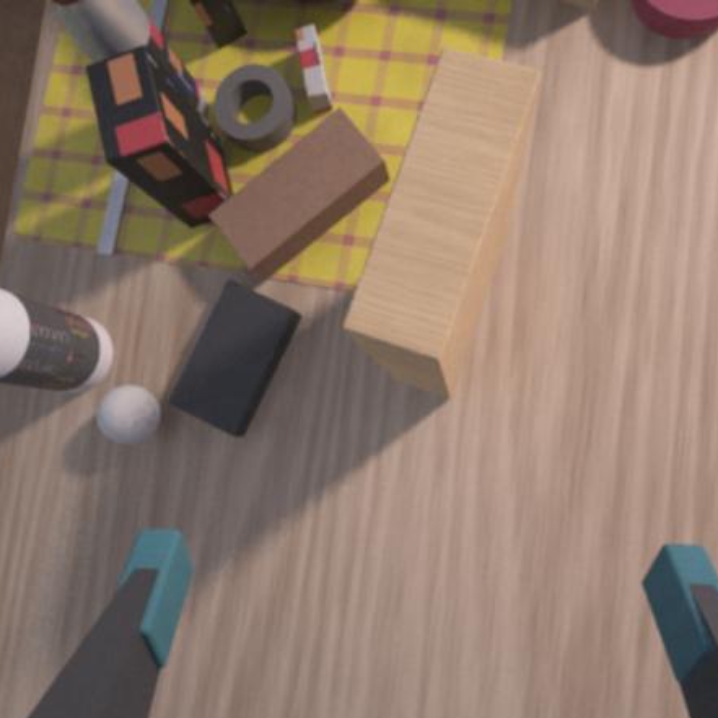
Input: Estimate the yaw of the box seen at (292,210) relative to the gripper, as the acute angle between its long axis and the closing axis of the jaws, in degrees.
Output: 39 degrees.
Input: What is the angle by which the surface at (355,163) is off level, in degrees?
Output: 0 degrees.
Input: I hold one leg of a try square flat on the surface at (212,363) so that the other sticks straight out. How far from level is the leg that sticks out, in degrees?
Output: 90 degrees.
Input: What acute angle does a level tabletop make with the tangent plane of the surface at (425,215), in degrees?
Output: 0 degrees.
